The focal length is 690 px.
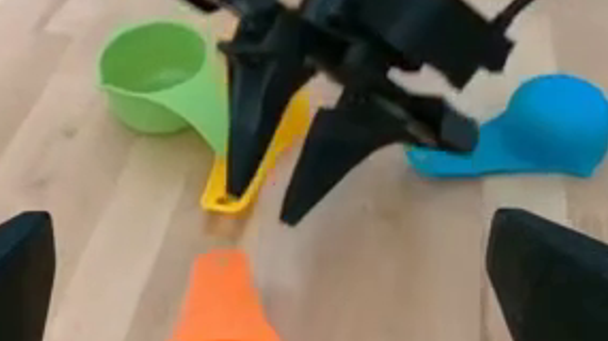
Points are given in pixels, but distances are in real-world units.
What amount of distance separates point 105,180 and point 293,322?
0.167 meters

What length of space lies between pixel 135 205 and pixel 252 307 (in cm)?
14.4

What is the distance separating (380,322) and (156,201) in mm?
163

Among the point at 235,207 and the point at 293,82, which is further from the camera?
the point at 235,207

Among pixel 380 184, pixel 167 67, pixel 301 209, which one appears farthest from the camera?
pixel 167 67

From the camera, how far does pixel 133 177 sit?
0.466 meters

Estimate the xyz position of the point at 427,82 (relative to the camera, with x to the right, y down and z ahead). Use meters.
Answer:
(0.088, -0.065, 0.518)

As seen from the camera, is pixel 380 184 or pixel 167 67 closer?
pixel 380 184

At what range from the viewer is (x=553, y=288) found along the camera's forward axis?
9.6cm

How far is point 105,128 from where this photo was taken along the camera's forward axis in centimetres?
49.8

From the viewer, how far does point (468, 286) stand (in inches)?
16.09

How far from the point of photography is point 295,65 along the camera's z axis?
0.332 m

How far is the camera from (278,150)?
1.556 ft

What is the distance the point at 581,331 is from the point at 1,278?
7.2cm

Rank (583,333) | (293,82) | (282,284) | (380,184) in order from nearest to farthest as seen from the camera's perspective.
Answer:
(583,333), (293,82), (282,284), (380,184)

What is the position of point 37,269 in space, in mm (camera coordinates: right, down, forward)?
(-38, 14, 94)

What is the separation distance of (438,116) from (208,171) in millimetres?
166

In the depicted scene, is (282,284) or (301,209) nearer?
(301,209)

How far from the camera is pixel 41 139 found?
19.40 inches

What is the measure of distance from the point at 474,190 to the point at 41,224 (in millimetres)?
384

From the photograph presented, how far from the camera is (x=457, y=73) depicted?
31.7 centimetres

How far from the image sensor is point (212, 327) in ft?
1.097

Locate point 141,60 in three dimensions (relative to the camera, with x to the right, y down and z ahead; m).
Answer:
(-0.119, -0.081, 0.493)
